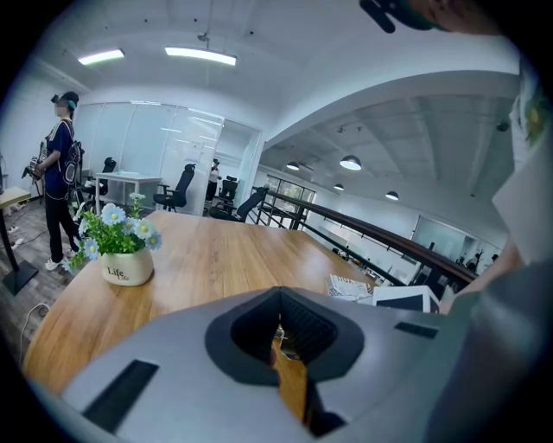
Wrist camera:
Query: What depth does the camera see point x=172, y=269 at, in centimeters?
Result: I'd estimate 26.8 centimeters.
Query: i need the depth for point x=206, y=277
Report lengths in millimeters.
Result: Estimated at 292 millimeters.
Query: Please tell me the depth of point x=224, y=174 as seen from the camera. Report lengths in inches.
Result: Approximately 152.1 inches.
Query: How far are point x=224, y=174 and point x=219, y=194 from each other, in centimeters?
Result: Just about 68.1 centimeters.
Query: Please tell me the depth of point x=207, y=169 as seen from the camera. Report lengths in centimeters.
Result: Roughly 257.9 centimeters from the viewpoint.
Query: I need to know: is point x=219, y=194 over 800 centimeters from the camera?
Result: nope
